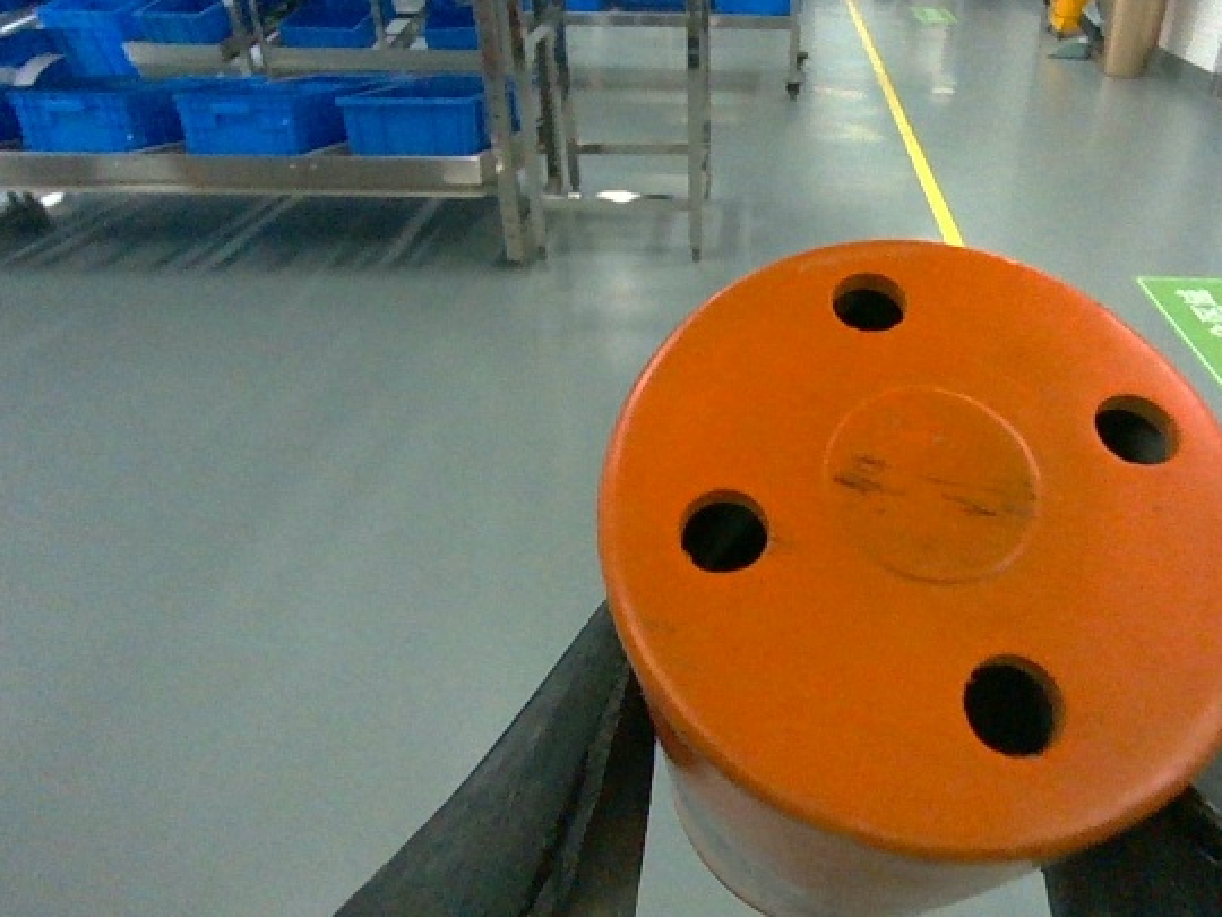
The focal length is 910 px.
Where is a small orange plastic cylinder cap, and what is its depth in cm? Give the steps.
Location: (933, 533)
Edges: (830, 249), (1036, 866)
Span in the image = sqrt((1036 - 830)^2 + (866 - 249)^2) = 650 px
Real span ≈ 4.7 cm
Distance = focal length * real span / span in the image = 910 * 4.7 / 650 = 6.6 cm
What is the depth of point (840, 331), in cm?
6.8
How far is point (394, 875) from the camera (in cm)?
6.4
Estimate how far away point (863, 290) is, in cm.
7.1
